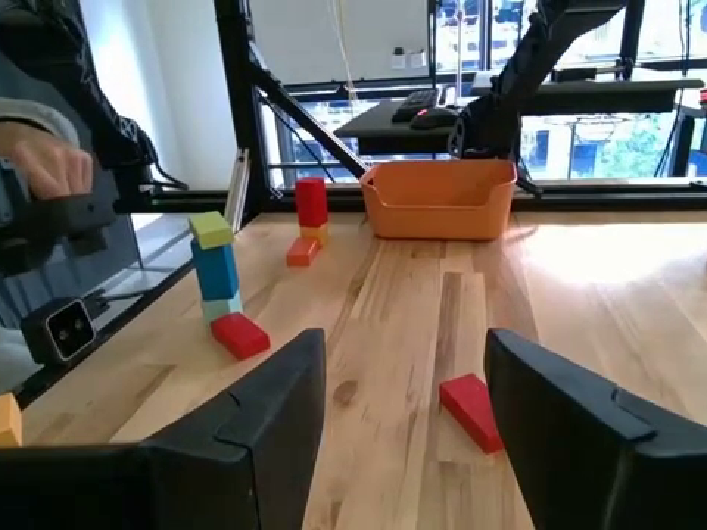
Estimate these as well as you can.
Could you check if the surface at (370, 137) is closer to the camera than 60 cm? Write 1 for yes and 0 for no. 0
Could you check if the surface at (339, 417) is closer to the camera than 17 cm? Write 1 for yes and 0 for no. 0
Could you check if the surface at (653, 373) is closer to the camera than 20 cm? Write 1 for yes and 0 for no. 0
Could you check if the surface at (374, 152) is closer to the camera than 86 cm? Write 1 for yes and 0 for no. 0
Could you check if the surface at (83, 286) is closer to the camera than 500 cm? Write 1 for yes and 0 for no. 1
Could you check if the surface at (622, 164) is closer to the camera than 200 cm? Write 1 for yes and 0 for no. 0
